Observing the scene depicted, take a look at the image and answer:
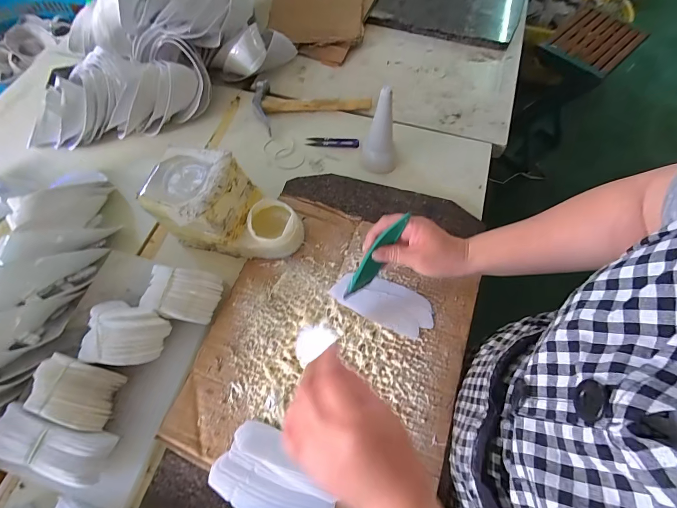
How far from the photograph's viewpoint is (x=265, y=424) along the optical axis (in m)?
0.408

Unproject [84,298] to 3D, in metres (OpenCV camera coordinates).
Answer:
(-0.377, 0.067, 0.487)

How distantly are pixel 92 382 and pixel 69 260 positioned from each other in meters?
0.180

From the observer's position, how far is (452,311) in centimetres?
46.9

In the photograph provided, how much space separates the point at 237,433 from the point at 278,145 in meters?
0.488

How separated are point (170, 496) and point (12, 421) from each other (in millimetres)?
205

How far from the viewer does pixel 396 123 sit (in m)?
0.658

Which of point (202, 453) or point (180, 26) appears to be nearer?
point (202, 453)

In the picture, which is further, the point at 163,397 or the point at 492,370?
the point at 163,397

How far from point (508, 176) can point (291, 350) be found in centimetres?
143.6

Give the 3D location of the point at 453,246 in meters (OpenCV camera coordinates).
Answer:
(0.135, -0.009, 0.385)

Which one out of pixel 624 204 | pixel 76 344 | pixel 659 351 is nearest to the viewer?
pixel 659 351

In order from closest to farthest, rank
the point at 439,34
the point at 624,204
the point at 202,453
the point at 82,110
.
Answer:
the point at 624,204 < the point at 202,453 < the point at 82,110 < the point at 439,34

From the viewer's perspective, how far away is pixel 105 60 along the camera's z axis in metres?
0.602

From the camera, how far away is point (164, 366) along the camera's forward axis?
442 mm

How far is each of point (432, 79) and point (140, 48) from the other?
0.607 metres

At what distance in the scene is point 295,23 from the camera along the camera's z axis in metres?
0.856

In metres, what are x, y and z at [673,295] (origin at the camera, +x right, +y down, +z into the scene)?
(0.190, 0.023, 0.186)

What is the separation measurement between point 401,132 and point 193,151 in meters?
0.381

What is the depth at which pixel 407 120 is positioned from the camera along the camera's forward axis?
660 millimetres

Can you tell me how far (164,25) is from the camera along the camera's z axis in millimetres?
634

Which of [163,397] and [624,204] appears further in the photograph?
[163,397]

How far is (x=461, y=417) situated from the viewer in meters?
0.374
